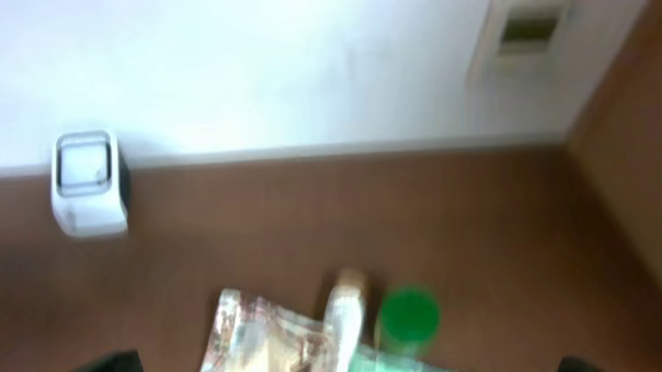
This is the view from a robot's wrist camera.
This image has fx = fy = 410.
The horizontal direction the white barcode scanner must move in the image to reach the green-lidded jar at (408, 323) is right.
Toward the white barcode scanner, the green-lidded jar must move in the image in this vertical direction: up.
